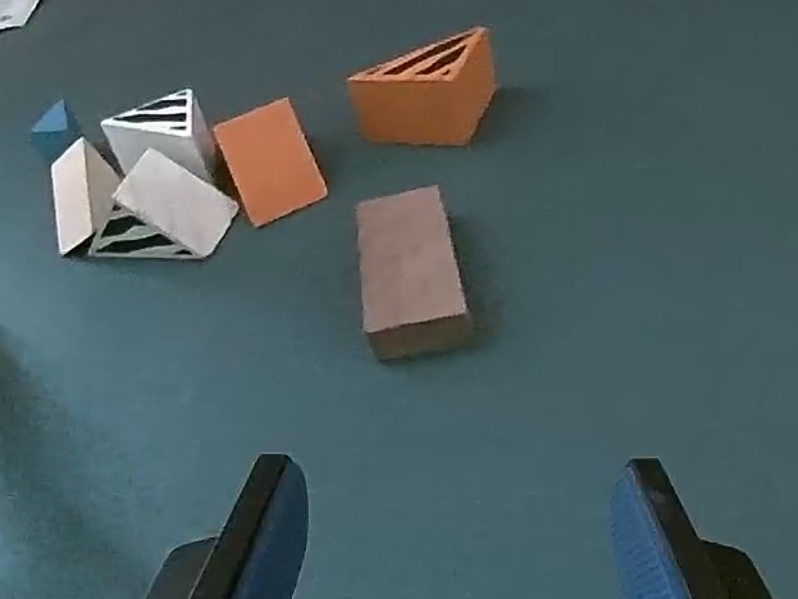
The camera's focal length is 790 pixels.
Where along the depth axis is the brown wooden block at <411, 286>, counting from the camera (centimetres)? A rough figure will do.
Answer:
22 centimetres.
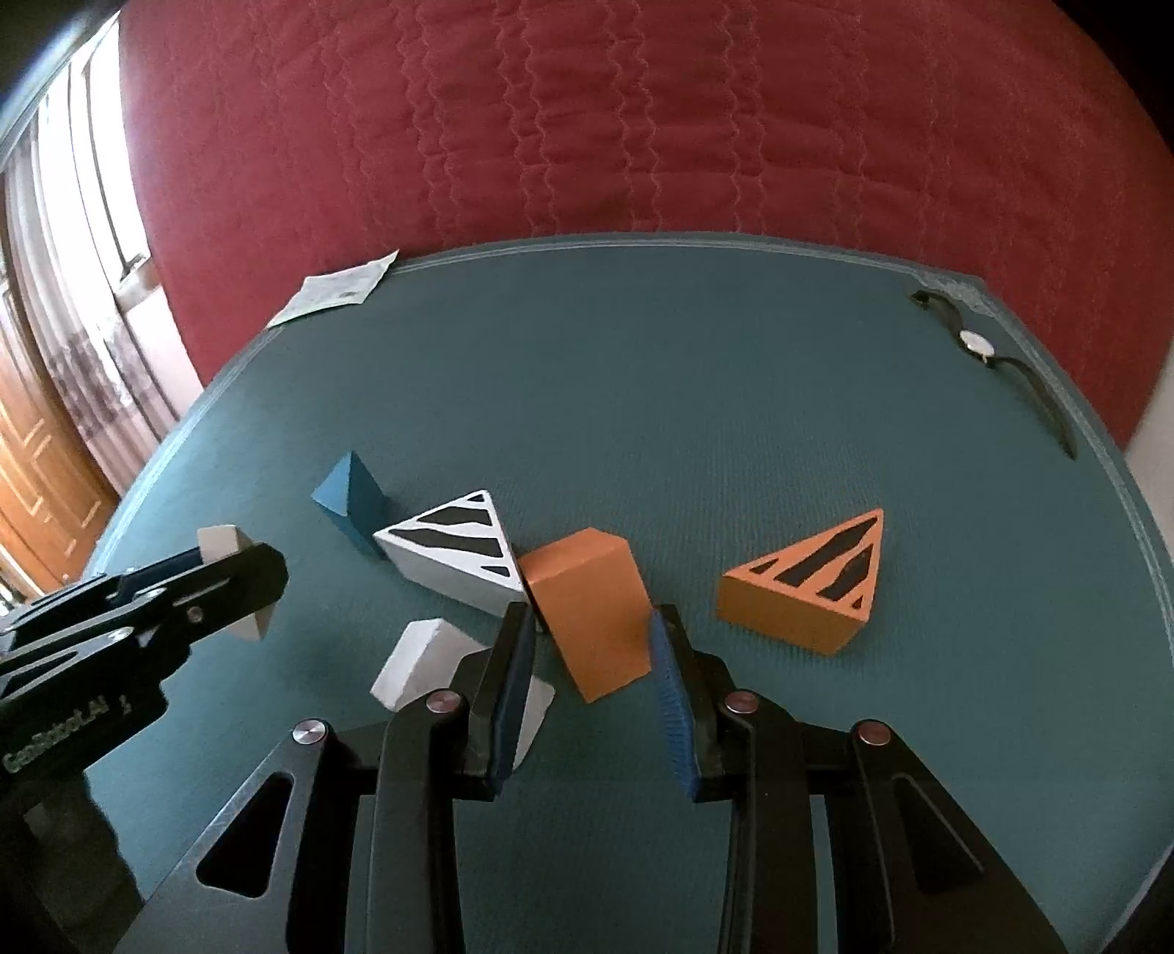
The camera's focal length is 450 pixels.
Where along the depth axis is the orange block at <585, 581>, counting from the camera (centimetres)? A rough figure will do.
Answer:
12 centimetres.
